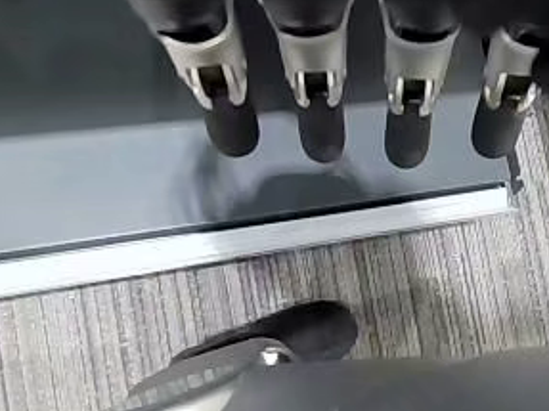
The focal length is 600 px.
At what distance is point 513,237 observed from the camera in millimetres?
625

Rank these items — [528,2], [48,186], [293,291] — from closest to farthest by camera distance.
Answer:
[528,2]
[48,186]
[293,291]

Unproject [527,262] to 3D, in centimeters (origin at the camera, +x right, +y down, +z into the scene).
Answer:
(27.8, 6.2, 62.0)

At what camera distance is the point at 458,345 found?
0.601m

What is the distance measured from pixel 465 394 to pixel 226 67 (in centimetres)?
10.2

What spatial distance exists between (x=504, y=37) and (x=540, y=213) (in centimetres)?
59.6

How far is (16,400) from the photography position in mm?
578

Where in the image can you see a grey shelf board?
[6, 224]

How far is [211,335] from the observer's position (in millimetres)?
591

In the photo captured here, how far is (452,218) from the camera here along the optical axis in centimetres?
47.2

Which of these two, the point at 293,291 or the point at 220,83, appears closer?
the point at 220,83

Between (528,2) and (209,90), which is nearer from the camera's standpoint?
(528,2)

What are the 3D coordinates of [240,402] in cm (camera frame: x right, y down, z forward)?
(-1.1, 6.3, 19.3)

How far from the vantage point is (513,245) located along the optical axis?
62.3 centimetres

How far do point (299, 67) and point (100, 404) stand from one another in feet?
1.616

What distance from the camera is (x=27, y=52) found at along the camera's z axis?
0.478 meters

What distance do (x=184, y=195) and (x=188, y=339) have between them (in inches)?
7.31

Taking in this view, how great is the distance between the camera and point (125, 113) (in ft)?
1.554
